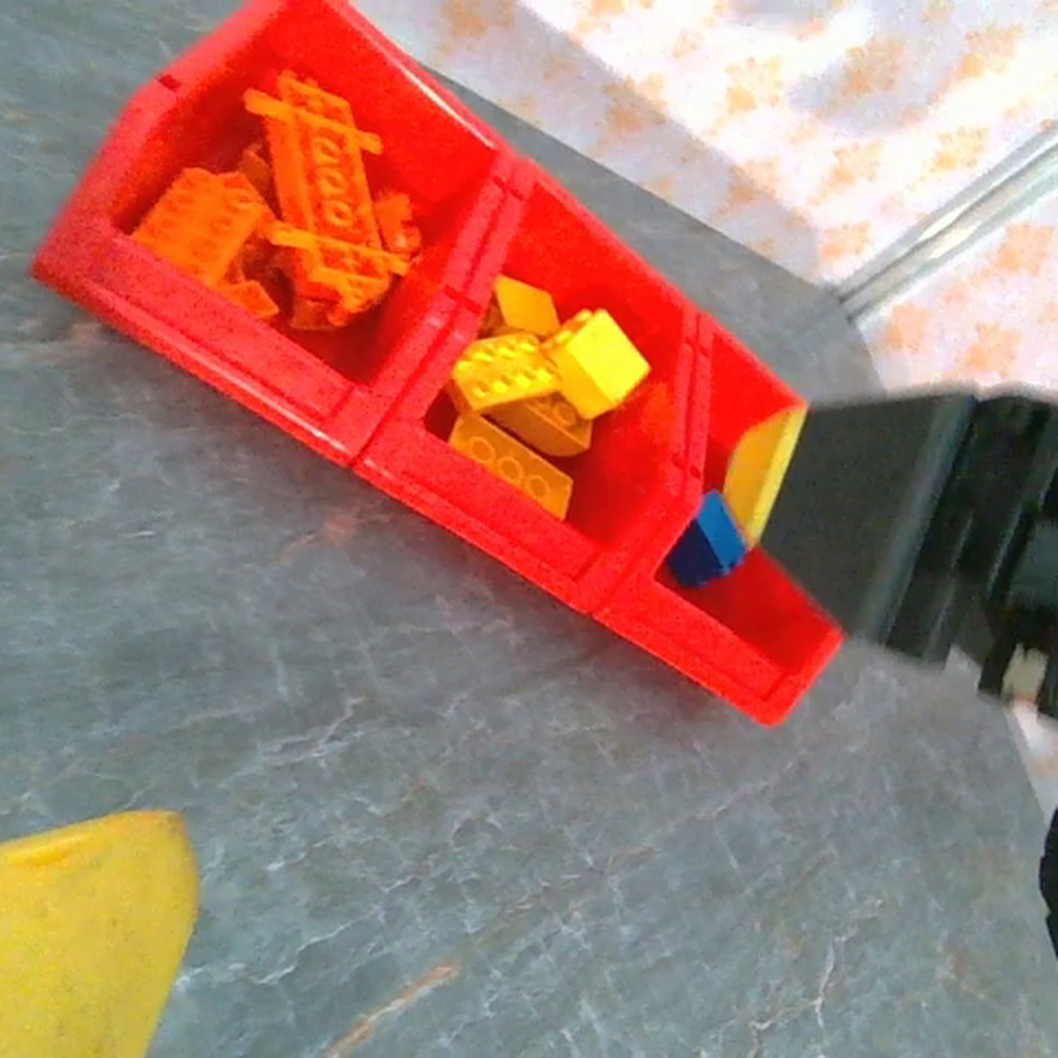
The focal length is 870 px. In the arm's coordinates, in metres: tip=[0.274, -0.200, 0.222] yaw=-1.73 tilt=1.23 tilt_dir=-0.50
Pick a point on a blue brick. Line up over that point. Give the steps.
Blue brick: at (713, 541)
Where the gripper would land: (59, 1036)
Gap right in the image ≈ 0.223 m
Gap up in the image ≈ 0.240 m
Image right, in the arm's axes = (cos(yaw), sin(yaw)) = (cos(-1.73), sin(-1.73)) = (-0.159, -0.987)
Image up, in the arm's axes = (-sin(yaw), cos(yaw)) = (0.987, -0.159)
Move = gap right × image right + gap up × image up = 0.223 × (-0.159, -0.987) + 0.240 × (0.987, -0.159) = (0.201, -0.258) m
Goal = tip + move = (0.274, -0.200) + (0.201, -0.258) = (0.475, -0.458) m
Distance to move = √(0.201² + (-0.258)²) = 0.327 m
Lined up before the move (within 0.02 m)? 0.327 ≥ 0.02, so no
